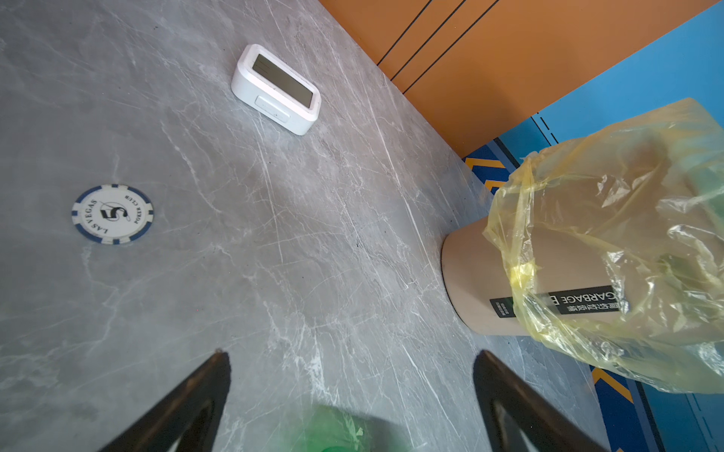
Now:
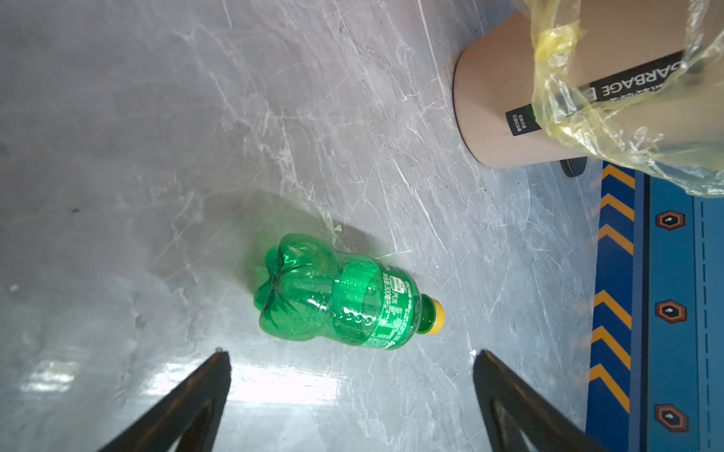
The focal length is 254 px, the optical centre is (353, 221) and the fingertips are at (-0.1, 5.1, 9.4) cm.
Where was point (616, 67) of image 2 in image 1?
[568, 287]
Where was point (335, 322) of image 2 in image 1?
out of view
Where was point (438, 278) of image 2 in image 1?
out of view
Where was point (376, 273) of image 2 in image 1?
out of view
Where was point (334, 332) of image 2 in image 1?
out of view
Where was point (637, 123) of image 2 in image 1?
[599, 340]
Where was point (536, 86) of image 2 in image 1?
[515, 302]
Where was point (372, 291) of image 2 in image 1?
out of view
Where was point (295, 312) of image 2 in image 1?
out of view
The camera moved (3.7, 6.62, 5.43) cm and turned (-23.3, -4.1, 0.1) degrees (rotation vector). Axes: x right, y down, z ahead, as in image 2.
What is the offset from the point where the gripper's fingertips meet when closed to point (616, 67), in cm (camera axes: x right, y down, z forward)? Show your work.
In image 1: (568, 287)
Lens distortion: small, but non-square pixels can throw off triangulation
Depth ~ 18.9 cm
Right of the camera ~ 19.6 cm
Down from the camera ~ -10.8 cm
From the fingertips = (right, down, depth) - fingertips = (19.6, -10.8, 18.9) - (-0.1, 5.1, 9.4) = (19.7, -15.9, 9.5) cm
Would closing now pinch that exact spot? no
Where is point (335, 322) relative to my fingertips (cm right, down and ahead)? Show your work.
In image 1: out of view, so can't triangulate
Depth ~ 16.5 cm
Right of the camera ~ -1.2 cm
Down from the camera ~ 6.2 cm
From the fingertips = (right, down, depth) - fingertips = (-1.2, 6.2, 16.5) - (-0.1, 5.1, 9.4) = (-1.1, 1.1, 7.1) cm
Would closing now pinch that exact spot? no
